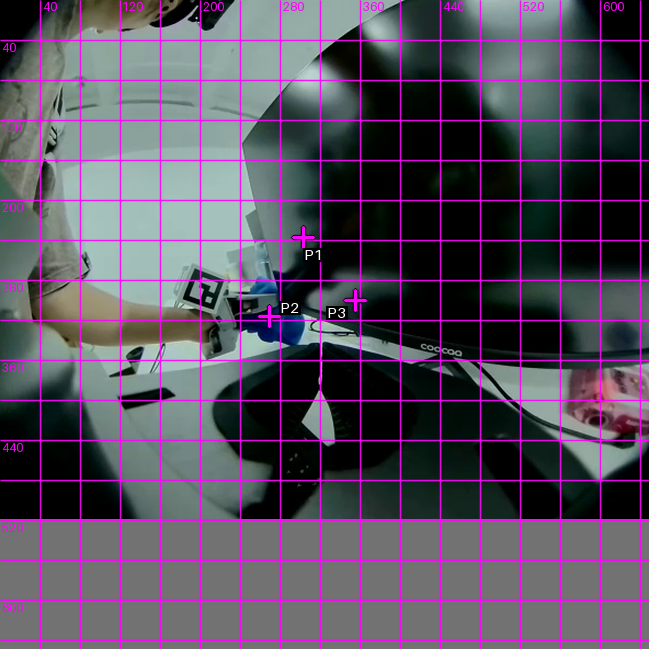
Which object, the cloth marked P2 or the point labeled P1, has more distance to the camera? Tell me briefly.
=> The cloth marked P2, I'd say.
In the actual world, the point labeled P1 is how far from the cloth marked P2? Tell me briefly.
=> It's about 19.6 cm.
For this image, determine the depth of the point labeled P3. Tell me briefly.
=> The point labeled P3 sits about 20.2 cm away.
